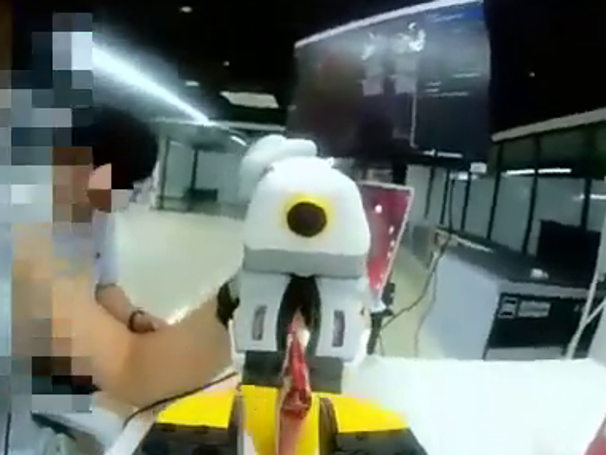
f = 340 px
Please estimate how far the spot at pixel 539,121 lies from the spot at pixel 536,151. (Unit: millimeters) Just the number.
396
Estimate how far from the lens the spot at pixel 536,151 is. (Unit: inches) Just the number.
134.5
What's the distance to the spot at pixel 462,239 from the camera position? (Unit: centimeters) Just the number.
460.0
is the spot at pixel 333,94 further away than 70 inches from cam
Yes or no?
no
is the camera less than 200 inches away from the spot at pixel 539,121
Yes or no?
yes
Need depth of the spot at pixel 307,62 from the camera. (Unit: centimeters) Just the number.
85.4
